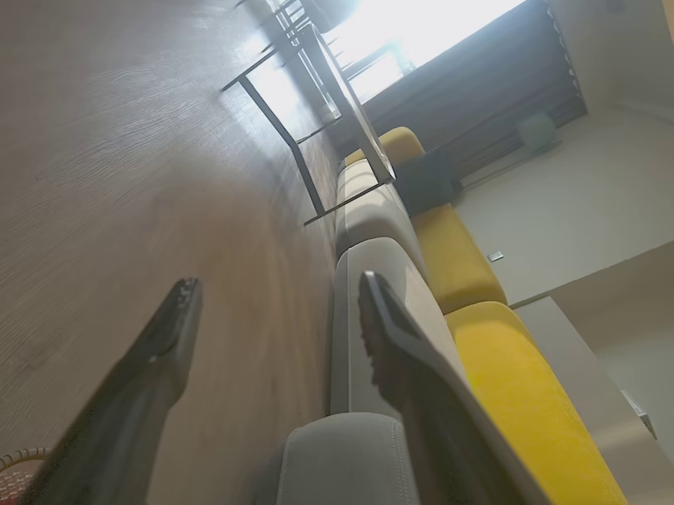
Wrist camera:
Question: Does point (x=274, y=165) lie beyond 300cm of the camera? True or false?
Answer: false

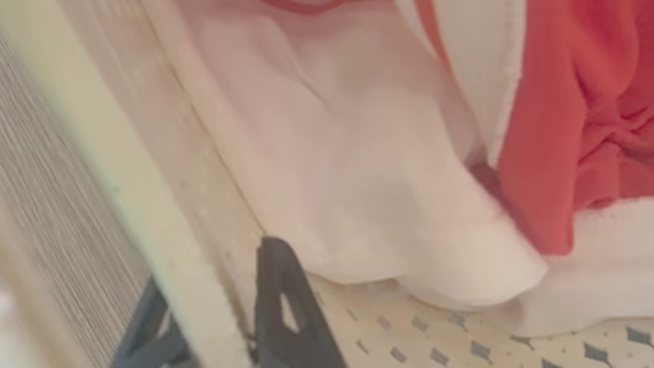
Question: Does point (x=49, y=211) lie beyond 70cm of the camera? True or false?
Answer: false

